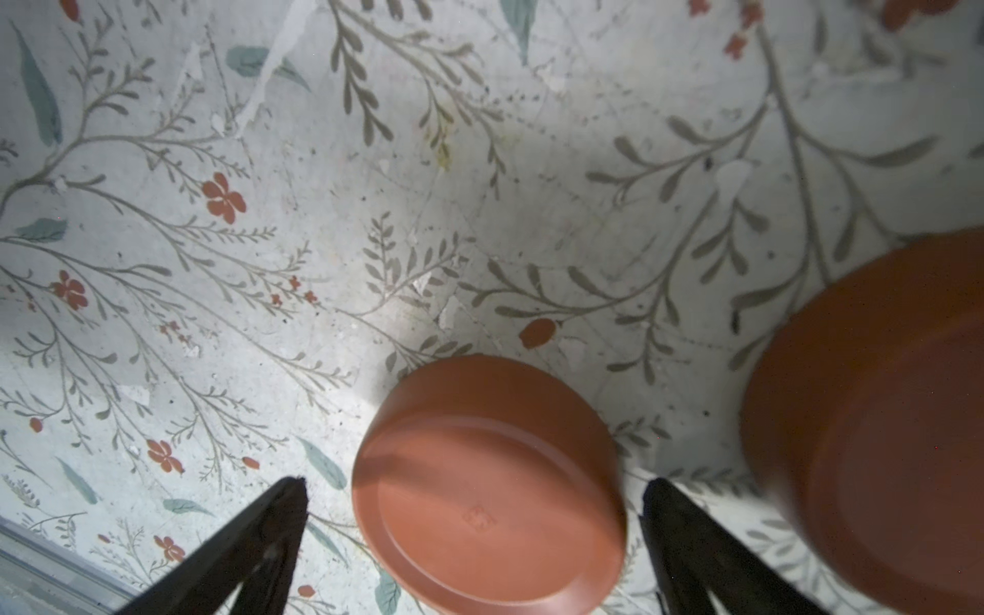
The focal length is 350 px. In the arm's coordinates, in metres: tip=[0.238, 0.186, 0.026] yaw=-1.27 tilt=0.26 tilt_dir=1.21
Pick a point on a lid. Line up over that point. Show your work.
Lid: at (496, 514)
Where the gripper would land: (479, 498)
Error right in the image ≈ 0.005 m
Error up in the image ≈ -0.001 m
Image right, in the arm's axes = (cos(yaw), sin(yaw)) = (cos(-1.27), sin(-1.27)) = (0.296, -0.955)
Image up, in the arm's axes = (-sin(yaw), cos(yaw)) = (0.955, 0.296)
Move = error right * image right + error up * image up = 0.005 * (0.296, -0.955) + (-0.001) * (0.955, 0.296) = (0.001, -0.005) m
Target = tip + move = (0.238, 0.186) + (0.001, -0.005) = (0.239, 0.181) m
Distance to move = sqrt(0.001^2 + (-0.005)^2) = 0.005 m
Lined up before the move (within 0.02 m)? 0.005 < 0.02, so yes
